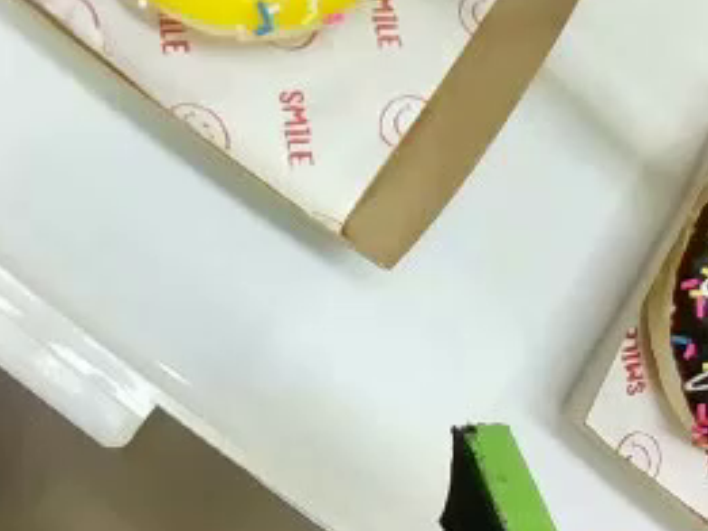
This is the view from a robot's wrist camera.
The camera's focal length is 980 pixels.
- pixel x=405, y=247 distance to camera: 24.3 cm
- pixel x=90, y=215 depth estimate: 24.0 cm
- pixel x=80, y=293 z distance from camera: 23.8 cm
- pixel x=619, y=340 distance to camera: 26.9 cm
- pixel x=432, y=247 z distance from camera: 27.0 cm
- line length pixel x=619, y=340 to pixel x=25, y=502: 16.4 cm
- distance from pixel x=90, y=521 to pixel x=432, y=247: 11.7 cm
